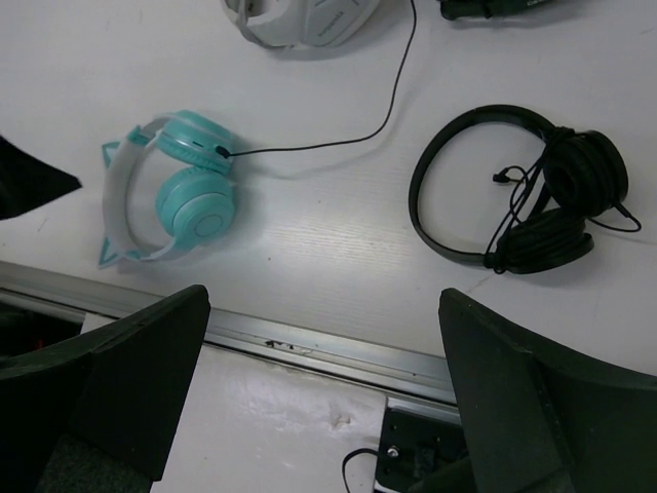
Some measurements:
Q: how far are the fingertips from the white-grey headphones near (x=274, y=23)? Give it in mm. Format: JSON
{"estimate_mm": 368}
